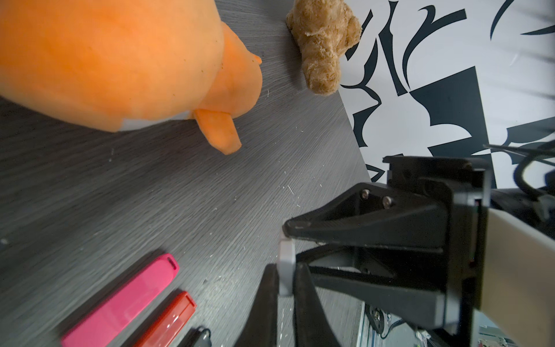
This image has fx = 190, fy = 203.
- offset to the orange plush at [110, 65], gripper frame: Left by 7 centimeters, up by 9 centimeters, forward by 2 centimeters
